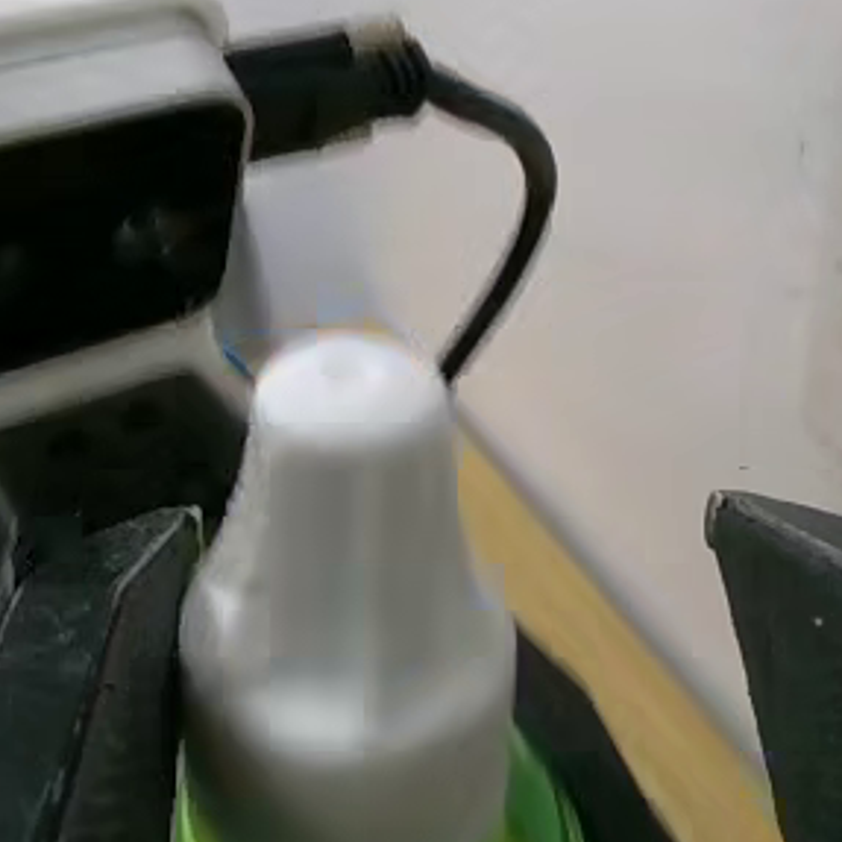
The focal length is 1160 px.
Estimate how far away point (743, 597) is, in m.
0.097
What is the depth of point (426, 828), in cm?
9.2
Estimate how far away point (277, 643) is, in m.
0.083
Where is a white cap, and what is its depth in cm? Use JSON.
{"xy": [347, 567], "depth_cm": 7.9}
